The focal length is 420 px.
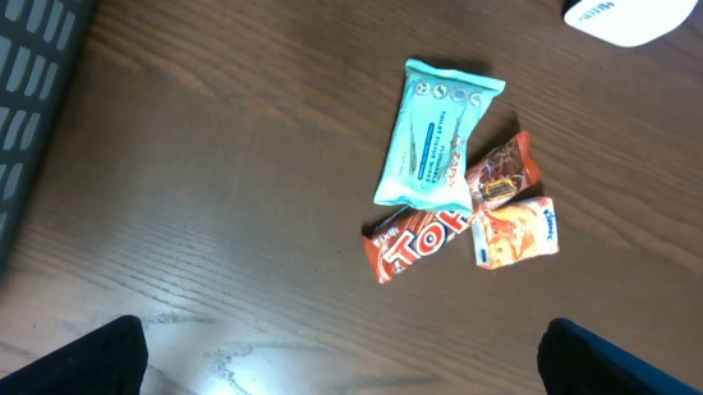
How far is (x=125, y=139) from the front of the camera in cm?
33.3

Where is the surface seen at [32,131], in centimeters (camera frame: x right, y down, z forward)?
(-23.5, -4.9, 29.6)

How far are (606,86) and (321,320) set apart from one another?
1.191 feet

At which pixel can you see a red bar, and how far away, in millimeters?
(421, 242), 365 millimeters

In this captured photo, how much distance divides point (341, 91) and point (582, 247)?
0.290 m

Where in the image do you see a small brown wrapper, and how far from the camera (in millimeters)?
(500,171), 369 millimeters

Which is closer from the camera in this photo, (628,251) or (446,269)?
(446,269)

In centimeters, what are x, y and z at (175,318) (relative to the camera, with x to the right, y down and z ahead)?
(-15.1, 10.4, 35.2)

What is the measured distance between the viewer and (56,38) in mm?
285

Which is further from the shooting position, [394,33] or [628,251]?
[628,251]

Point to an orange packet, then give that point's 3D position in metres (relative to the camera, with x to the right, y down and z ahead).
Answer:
(517,233), at (0.148, 0.032, 0.376)

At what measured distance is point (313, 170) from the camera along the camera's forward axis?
1.203ft

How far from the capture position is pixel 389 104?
14.79 inches

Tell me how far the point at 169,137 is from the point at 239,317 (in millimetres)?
166

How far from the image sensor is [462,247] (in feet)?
1.314

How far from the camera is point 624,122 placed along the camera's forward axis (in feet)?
1.400

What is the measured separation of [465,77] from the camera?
0.354 meters

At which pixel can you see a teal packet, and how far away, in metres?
[433,133], 0.350 metres

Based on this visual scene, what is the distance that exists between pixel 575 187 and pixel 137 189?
41.1 cm

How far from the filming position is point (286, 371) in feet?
1.230

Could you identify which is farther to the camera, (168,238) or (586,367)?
(168,238)
